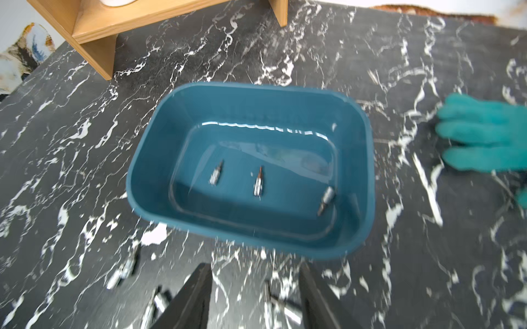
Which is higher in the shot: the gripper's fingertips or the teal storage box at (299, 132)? the teal storage box at (299, 132)
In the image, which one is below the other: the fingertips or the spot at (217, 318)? the spot at (217, 318)
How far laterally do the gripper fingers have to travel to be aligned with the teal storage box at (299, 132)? 6.0 cm right
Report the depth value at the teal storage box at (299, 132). 26.0 cm
